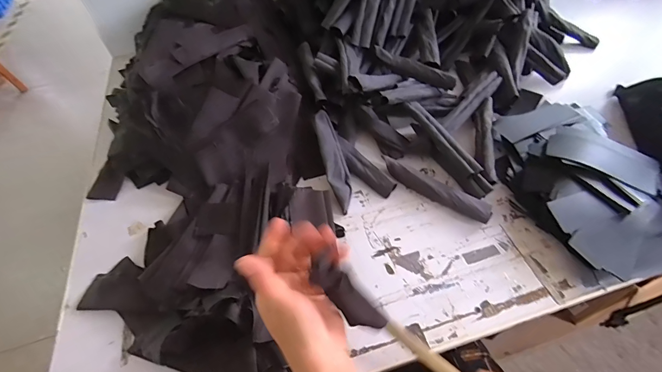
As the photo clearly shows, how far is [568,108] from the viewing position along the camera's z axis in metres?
0.607

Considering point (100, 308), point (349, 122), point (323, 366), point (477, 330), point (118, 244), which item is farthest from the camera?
point (349, 122)

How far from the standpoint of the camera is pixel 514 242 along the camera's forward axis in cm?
48.6

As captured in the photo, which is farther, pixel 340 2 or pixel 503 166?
pixel 340 2

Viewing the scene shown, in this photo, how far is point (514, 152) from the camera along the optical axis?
0.559 meters

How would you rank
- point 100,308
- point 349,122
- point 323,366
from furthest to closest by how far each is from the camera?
point 349,122, point 100,308, point 323,366

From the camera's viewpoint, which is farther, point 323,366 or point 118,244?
point 118,244

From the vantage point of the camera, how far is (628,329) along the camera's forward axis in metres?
1.066

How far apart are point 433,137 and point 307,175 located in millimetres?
220

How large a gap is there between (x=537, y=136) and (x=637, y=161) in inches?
5.31

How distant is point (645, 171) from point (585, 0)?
0.719 m

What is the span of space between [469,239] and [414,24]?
0.480 meters

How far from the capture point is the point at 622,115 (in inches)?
24.44

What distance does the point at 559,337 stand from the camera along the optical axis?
107.2 centimetres

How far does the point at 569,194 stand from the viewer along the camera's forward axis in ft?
1.563

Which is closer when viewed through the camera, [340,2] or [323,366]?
[323,366]

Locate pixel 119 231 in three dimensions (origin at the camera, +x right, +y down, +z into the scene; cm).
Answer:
(-33.2, 7.1, 53.5)

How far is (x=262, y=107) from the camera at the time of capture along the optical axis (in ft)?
1.920

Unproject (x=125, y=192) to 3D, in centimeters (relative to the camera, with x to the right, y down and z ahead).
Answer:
(-35.2, 1.2, 58.2)

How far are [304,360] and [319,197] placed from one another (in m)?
0.267

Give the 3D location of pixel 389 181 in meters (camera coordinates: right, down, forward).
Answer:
(0.094, -0.006, 0.542)

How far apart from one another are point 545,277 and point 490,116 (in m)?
0.292

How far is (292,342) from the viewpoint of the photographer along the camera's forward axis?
11.98 inches
